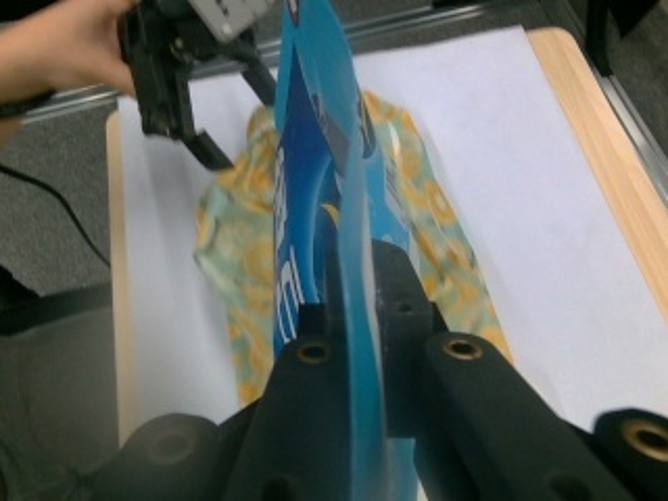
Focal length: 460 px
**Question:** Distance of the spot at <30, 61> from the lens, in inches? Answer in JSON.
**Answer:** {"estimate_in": 12.9}

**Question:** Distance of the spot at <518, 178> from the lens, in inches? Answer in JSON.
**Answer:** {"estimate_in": 19.3}

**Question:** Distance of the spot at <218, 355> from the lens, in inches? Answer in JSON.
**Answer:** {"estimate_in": 16.7}

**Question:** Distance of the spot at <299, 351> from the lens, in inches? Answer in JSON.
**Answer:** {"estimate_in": 2.9}

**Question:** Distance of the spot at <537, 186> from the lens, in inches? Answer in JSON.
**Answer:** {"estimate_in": 19.2}

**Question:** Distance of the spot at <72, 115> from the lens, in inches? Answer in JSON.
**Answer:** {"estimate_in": 52.1}

